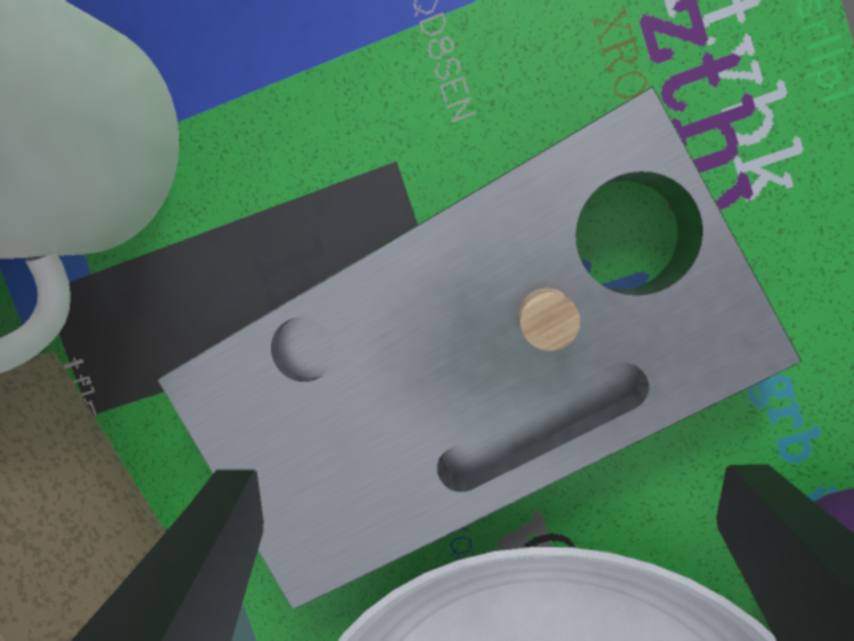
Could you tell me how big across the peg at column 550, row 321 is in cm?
1.7
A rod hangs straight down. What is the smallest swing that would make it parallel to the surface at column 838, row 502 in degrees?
4
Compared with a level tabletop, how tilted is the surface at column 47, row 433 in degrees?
90
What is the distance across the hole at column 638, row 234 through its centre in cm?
3.8
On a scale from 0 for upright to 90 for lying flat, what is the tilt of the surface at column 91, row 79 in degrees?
1
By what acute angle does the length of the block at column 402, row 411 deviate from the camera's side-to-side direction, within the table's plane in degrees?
30
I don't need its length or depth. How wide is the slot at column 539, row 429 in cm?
1.6
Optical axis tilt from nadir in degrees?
10
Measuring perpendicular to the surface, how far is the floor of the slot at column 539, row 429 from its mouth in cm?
1.5
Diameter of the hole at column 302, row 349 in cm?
2.2
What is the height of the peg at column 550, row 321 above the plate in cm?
1.8
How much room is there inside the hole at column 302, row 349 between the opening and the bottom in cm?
0.7
